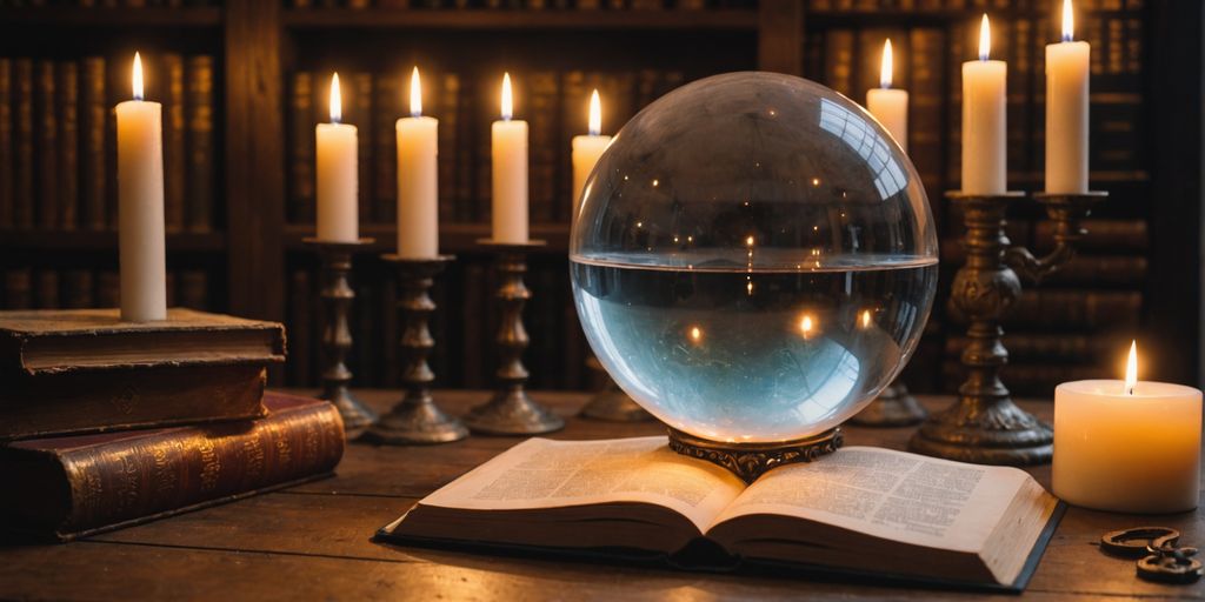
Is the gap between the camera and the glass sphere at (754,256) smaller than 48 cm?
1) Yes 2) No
2)

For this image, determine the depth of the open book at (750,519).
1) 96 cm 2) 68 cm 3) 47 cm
1)

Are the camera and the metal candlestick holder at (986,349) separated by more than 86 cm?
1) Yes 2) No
1)

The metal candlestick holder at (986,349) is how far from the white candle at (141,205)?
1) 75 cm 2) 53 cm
2)

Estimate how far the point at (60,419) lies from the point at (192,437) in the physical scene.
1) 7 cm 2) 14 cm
1)

